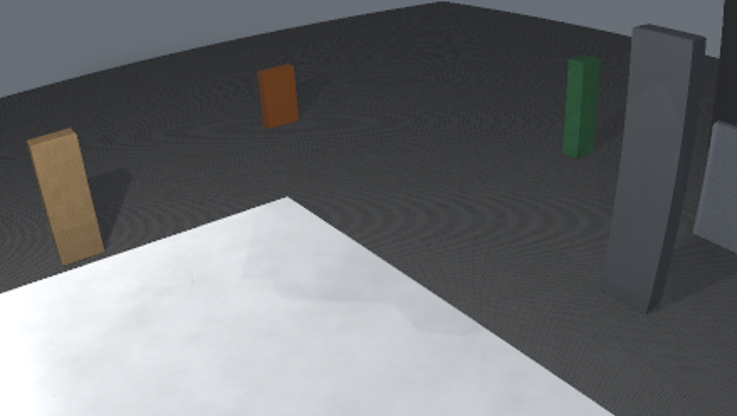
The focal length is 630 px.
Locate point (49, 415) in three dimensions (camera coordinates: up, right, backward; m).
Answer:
(-0.145, -0.214, -0.377)

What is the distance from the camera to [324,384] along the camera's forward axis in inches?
16.34

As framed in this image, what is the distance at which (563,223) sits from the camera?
2052 millimetres

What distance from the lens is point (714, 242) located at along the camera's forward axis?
1.892 m

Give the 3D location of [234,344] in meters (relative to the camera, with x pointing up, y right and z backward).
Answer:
(-0.102, -0.098, -0.453)

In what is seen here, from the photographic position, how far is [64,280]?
53.0 centimetres

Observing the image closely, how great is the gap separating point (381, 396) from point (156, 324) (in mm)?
192

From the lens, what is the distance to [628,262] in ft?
5.244

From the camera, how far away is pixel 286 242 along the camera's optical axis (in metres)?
0.587

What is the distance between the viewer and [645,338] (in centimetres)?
151.4

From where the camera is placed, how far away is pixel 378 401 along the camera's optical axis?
40.0cm

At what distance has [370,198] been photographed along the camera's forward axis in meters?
2.260

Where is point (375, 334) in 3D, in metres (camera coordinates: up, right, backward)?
(-0.093, 0.006, -0.463)
